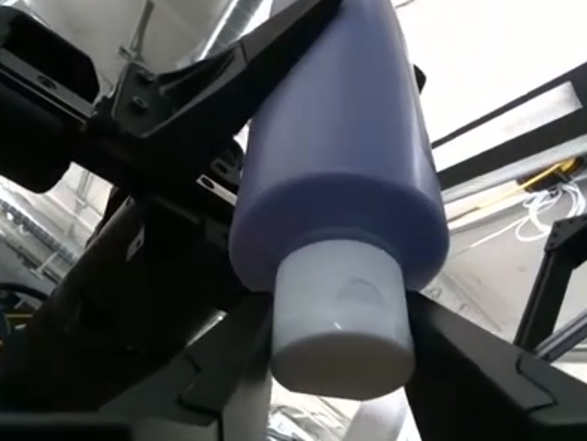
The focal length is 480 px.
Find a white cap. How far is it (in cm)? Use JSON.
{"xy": [343, 347], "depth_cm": 8.5}
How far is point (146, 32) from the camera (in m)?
2.638
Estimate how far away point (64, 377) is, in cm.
19.6
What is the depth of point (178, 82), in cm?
17.0
